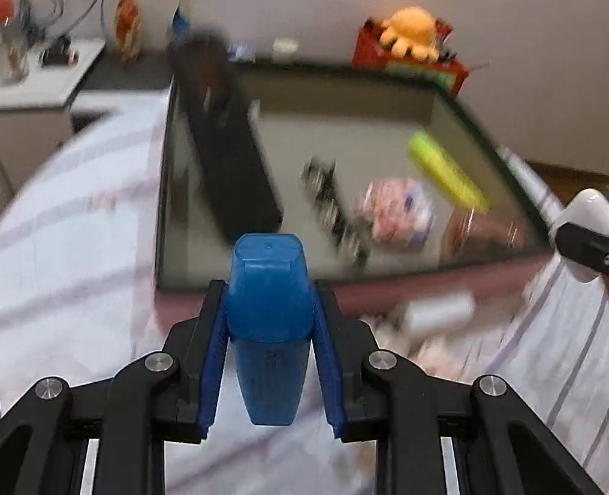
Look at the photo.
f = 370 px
Operator: Please determine how far apart the surface at (5, 74) and the surface at (528, 186) are.
Robot: About 121.5 centimeters
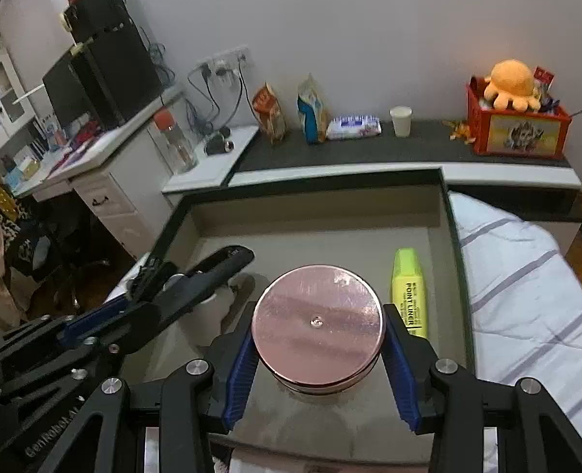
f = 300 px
Operator: Please determine how far apart the surface at (79, 259) and the surface at (158, 88) are.
Robot: About 108.5 centimeters
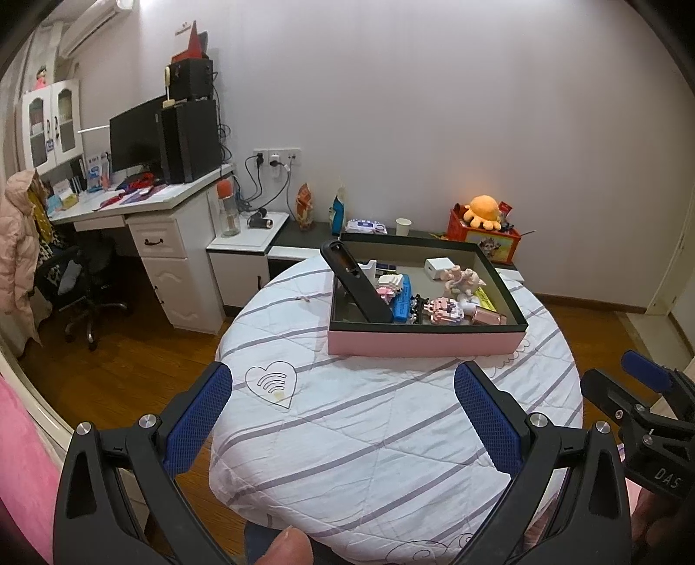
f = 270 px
Operator: Please determine how far apart the surface at (396, 128) and the surface at (562, 267) are.
Robot: About 141.3 centimeters
